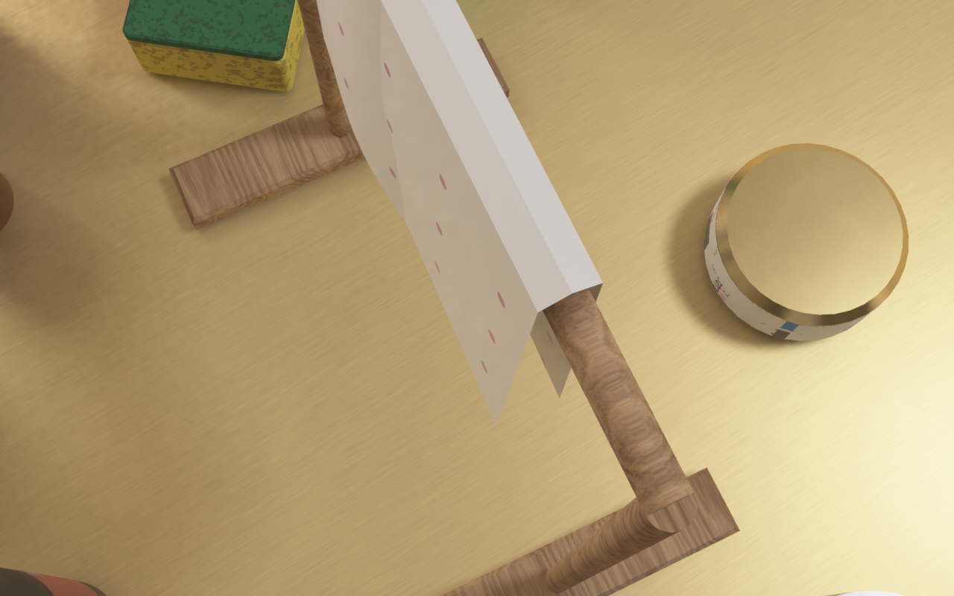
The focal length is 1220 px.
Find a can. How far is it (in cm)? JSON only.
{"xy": [806, 242], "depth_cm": 52.9}
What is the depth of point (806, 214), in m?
0.53
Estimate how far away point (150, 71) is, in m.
0.58
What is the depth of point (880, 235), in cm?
53.0
